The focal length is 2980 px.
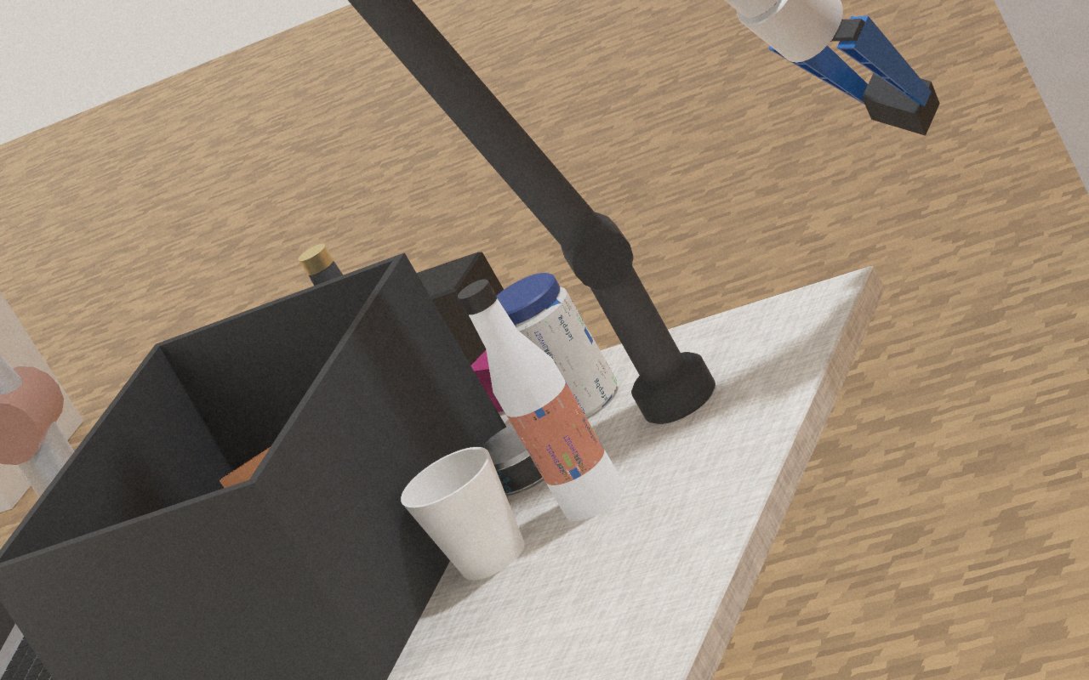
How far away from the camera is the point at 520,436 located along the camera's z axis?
103.41 inches

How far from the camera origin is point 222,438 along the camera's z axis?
2965 millimetres

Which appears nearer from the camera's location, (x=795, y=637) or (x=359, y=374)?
(x=359, y=374)

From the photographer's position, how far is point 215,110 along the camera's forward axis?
7.645 m

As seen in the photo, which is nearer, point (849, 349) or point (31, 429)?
point (849, 349)

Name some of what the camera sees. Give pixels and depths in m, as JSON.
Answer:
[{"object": "cup", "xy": [466, 512], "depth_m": 2.605}]

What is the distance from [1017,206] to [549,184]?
6.855 ft

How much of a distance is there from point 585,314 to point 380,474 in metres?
2.484

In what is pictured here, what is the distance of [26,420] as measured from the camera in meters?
3.123

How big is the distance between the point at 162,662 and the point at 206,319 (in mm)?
3588

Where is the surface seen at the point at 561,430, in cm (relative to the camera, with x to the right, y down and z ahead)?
(1.5, 7.9, 260.9)

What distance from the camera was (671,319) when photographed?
4.910 m

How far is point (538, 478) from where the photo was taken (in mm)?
2754

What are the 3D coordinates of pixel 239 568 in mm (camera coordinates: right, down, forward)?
(-259, 194, 2527)

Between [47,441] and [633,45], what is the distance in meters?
3.342

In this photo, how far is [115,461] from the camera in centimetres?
281.1

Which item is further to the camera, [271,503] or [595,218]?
[595,218]

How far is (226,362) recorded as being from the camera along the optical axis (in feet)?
9.563
